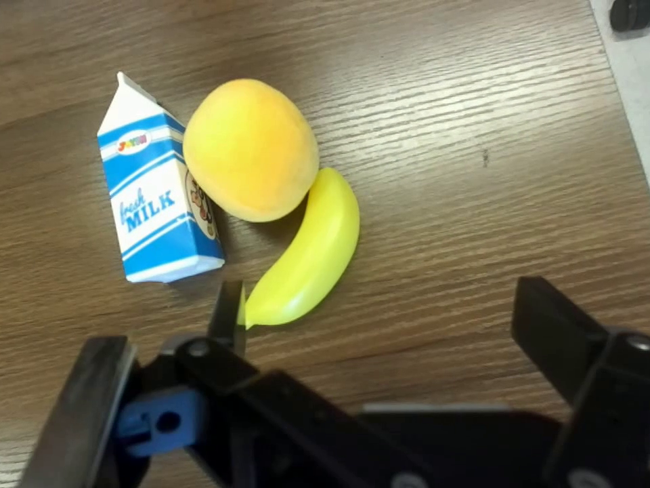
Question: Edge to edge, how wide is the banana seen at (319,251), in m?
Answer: 0.031 meters

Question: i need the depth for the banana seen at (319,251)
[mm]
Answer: 246 millimeters

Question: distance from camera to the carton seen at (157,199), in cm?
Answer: 24.0 centimeters

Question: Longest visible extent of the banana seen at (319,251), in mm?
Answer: 81 millimeters

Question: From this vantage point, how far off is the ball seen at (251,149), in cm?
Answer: 21.8 centimeters

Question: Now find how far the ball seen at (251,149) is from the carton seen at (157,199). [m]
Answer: 0.056 meters

